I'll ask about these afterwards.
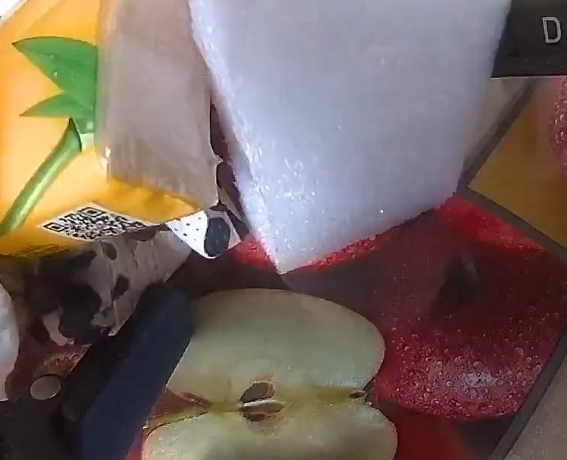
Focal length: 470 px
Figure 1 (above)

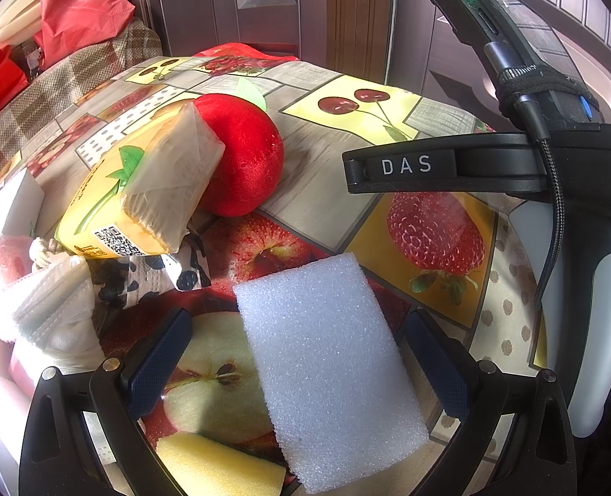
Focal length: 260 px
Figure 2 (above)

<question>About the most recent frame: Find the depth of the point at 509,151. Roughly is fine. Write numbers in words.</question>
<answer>Six centimetres.</answer>
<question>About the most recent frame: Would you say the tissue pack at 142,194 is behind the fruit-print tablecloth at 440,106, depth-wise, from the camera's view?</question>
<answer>No.</answer>
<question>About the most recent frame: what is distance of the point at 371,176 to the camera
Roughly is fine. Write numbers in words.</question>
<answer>Ten centimetres.</answer>
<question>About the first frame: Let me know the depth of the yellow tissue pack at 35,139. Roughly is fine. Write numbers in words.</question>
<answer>Seven centimetres.</answer>
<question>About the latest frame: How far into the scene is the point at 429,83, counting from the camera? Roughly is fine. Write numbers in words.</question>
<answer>Forty-one centimetres.</answer>
